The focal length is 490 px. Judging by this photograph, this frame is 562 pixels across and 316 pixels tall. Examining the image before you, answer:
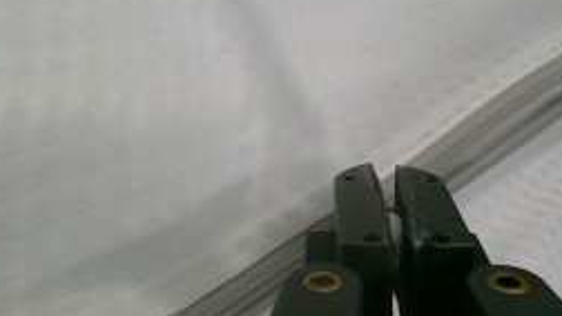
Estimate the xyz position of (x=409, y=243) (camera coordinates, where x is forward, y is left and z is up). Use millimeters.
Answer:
(82, -22, -15)

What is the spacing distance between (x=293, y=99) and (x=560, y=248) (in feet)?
0.378

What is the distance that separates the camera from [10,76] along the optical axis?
13.5 centimetres

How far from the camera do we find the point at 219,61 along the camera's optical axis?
0.162 m

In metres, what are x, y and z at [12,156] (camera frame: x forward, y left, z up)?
(0.126, 0.065, 0.000)

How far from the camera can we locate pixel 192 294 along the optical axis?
0.342 ft

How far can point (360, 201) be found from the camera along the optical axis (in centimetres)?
9.5

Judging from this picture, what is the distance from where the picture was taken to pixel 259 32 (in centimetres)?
17.5

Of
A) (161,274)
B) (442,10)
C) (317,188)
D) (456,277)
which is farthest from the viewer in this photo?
(442,10)

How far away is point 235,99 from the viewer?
15.5 cm

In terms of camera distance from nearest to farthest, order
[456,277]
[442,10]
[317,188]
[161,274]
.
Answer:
[456,277] → [161,274] → [317,188] → [442,10]

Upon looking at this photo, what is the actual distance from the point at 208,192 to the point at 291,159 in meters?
0.030

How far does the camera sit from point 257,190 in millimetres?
134

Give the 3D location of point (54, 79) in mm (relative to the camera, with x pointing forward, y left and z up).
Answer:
(140, 60, 21)

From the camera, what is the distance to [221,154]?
0.138 metres

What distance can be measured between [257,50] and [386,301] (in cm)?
11.3

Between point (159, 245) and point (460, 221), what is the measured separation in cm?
6.5

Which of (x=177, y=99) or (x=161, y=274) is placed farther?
(x=177, y=99)

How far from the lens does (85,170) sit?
0.113 m

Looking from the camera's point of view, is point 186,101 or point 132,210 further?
point 186,101

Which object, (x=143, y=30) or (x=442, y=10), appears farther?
(x=442, y=10)

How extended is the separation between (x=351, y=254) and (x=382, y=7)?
0.153m
